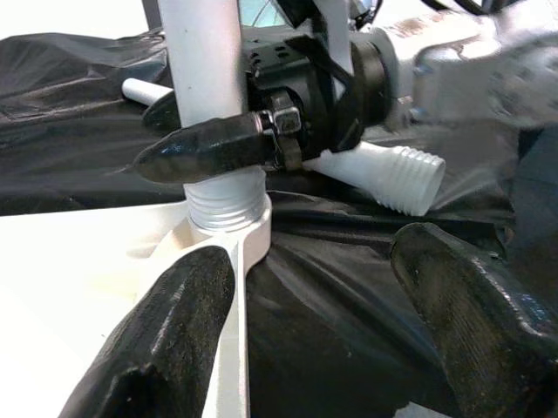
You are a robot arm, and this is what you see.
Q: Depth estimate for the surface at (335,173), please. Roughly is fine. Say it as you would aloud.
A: thirty centimetres
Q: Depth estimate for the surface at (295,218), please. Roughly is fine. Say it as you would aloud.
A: twenty-eight centimetres
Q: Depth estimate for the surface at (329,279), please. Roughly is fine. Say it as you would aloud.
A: twenty-three centimetres
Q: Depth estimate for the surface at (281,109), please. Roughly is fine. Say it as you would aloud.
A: eighteen centimetres
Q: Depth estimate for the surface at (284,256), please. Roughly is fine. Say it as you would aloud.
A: twenty-four centimetres
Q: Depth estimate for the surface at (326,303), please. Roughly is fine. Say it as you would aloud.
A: twenty-one centimetres
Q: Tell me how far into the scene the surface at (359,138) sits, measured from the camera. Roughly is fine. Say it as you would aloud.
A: nineteen centimetres
